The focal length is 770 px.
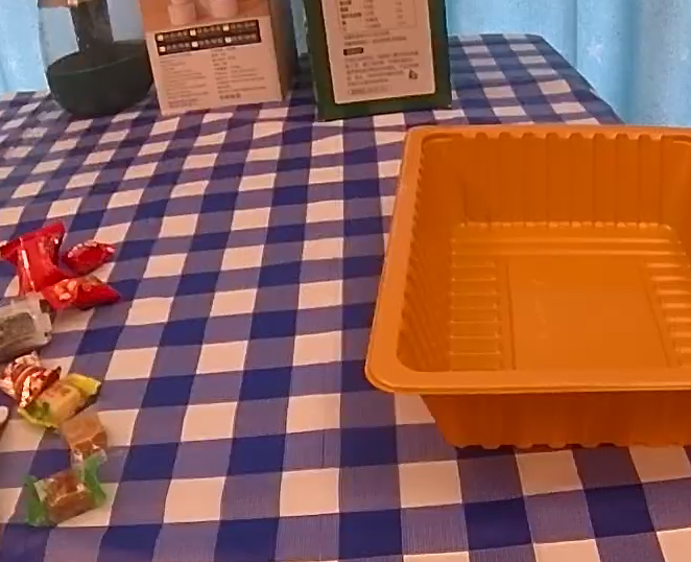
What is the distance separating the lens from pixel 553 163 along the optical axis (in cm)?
52.0

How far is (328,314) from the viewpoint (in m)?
0.47

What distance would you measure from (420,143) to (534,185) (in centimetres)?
8.5

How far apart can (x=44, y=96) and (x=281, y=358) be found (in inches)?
26.98

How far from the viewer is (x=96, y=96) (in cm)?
82.7

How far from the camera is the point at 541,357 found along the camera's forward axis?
1.370ft

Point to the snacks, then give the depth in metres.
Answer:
(28, 380), 0.430 metres

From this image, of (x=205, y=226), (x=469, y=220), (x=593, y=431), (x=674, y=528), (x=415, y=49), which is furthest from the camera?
(x=415, y=49)

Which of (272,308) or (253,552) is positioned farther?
(272,308)

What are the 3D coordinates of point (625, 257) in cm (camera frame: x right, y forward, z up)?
(18.4, 49.3, 1.9)

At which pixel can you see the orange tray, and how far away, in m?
[603,381], 0.304 m

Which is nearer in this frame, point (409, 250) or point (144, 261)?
point (409, 250)

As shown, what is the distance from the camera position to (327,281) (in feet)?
1.65

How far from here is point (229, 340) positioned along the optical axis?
0.47 meters

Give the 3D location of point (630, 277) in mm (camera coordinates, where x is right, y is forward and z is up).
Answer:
(180, 473, 6)

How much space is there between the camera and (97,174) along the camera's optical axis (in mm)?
688

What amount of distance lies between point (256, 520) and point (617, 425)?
0.17 m

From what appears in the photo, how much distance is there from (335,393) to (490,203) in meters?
0.20

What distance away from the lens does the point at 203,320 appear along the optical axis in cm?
48.5
